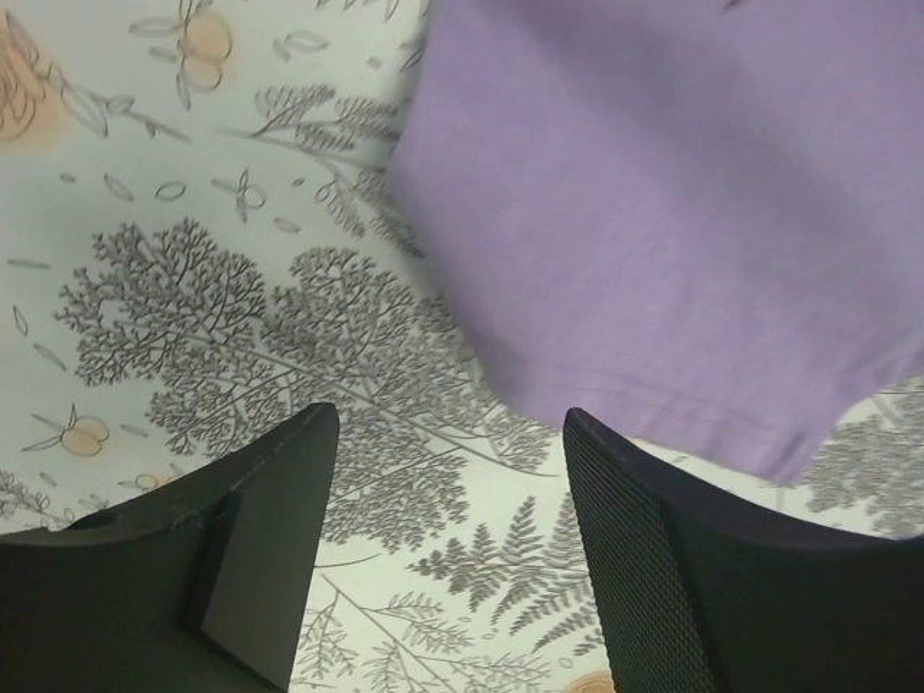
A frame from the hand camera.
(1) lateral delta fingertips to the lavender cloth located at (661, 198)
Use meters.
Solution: It comes to 0.062 m to the right.
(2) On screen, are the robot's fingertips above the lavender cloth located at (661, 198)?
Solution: No.
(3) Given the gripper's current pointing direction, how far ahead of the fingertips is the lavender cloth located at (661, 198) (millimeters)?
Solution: About 58 mm along the axis.
